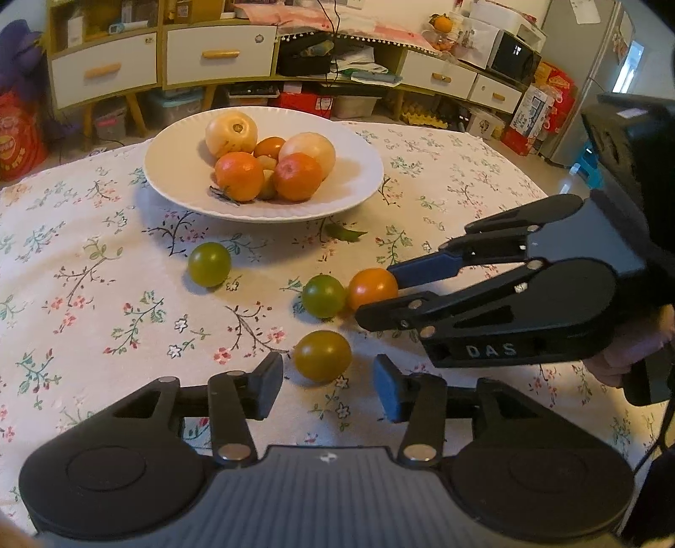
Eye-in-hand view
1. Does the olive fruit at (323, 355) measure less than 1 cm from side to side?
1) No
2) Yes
1
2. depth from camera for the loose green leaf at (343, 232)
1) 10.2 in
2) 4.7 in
1
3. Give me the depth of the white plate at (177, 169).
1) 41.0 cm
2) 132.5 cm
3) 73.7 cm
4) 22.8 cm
4
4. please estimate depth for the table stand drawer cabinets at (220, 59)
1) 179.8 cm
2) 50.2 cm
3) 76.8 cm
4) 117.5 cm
3
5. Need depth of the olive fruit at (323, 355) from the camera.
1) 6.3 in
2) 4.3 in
1
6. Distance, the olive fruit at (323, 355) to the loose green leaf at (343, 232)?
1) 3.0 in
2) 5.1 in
2
